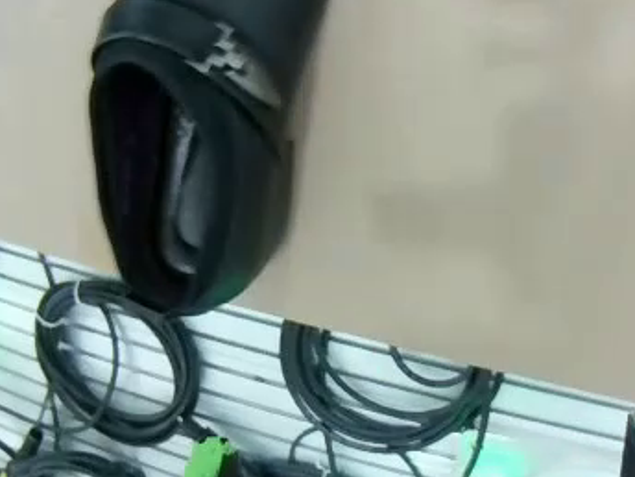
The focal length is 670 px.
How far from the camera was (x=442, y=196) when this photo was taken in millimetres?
333

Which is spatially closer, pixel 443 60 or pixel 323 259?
pixel 443 60

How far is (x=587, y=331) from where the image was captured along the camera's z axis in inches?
12.98

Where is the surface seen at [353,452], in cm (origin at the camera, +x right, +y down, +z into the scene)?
(2.9, 19.1, 58.2)

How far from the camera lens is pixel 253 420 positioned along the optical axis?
610mm

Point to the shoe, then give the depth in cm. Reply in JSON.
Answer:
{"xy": [207, 71], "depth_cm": 26.6}

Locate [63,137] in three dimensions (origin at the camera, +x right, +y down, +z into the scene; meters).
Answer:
(-0.160, -0.064, 0.399)

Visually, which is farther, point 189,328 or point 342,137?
point 189,328

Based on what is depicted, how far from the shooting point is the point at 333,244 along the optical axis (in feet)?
1.189

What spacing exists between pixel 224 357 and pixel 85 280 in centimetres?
15.1

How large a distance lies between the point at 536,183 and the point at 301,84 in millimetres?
128

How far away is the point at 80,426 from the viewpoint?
65.9 cm

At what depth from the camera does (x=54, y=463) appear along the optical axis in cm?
67.2

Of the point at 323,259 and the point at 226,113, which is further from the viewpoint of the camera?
the point at 323,259

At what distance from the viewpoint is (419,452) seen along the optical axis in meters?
0.559

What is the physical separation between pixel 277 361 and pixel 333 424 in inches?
2.86

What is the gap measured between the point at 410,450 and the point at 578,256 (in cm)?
29.3

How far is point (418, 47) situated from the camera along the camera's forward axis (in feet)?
1.027
